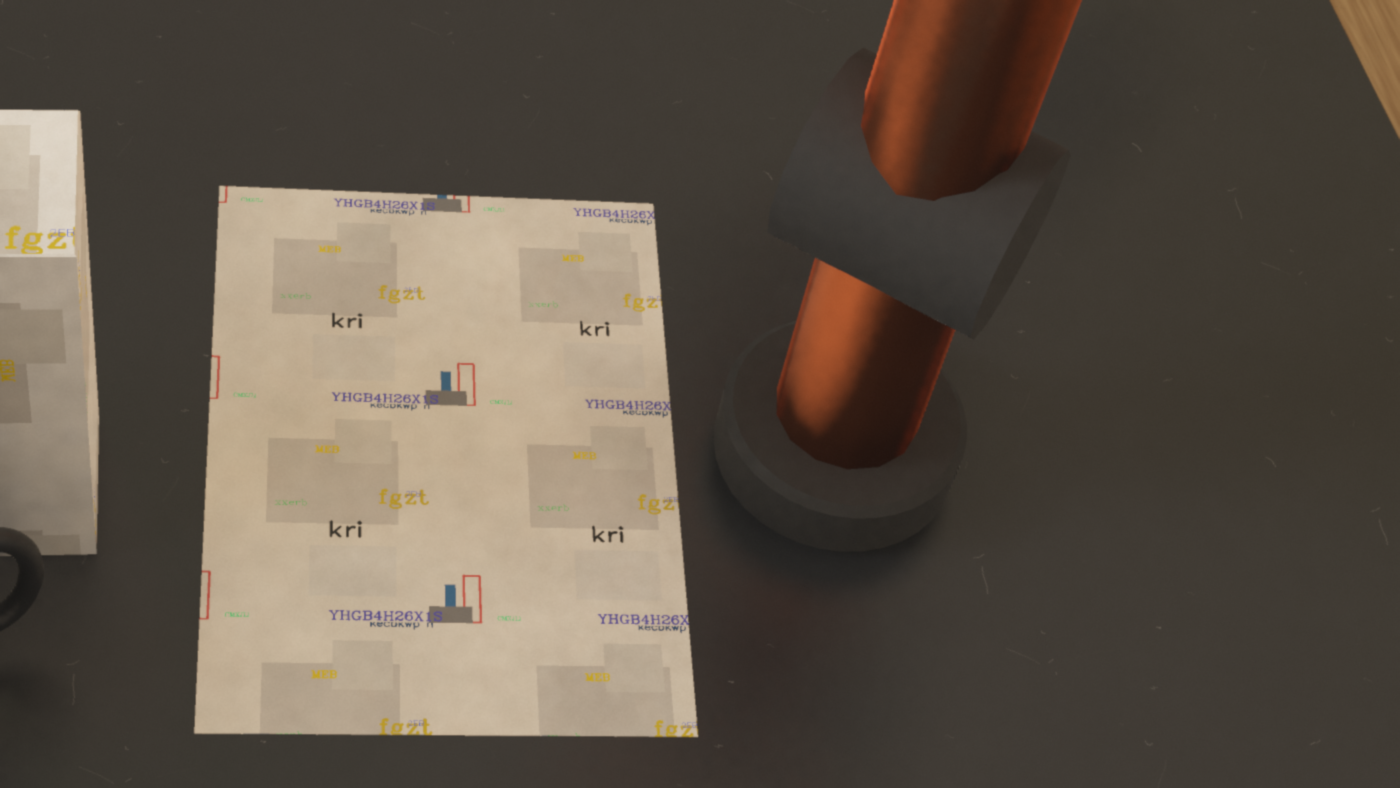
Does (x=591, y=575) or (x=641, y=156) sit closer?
(x=591, y=575)

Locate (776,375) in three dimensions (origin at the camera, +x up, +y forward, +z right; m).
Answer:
(0.008, 1.170, 0.035)

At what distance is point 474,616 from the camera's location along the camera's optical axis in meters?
1.111

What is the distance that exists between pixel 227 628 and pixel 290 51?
1.110 ft

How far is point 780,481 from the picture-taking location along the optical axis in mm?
1136

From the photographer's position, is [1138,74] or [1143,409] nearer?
[1143,409]

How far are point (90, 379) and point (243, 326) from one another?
0.138 meters

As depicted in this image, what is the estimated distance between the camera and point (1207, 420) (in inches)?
48.75

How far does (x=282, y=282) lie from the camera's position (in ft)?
3.949

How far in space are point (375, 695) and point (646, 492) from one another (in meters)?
0.162

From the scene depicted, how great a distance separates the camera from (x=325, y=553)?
1.119m

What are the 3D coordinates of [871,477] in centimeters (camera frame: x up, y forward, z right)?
(-3.7, 114.4, 7.6)

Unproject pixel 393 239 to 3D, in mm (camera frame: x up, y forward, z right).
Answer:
(74, 1229, -146)

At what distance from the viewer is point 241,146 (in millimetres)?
1250

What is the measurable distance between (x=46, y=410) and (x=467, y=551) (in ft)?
0.669

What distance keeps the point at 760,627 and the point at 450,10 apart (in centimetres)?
39.0

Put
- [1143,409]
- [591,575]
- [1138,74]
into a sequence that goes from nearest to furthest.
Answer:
1. [591,575]
2. [1143,409]
3. [1138,74]

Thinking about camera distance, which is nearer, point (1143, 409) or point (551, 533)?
point (551, 533)

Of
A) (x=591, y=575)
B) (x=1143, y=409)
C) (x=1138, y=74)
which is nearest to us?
(x=591, y=575)

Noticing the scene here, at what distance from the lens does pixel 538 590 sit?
1124 millimetres

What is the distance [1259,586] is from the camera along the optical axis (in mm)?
1184

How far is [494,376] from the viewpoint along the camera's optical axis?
3.903ft

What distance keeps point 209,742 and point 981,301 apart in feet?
1.191
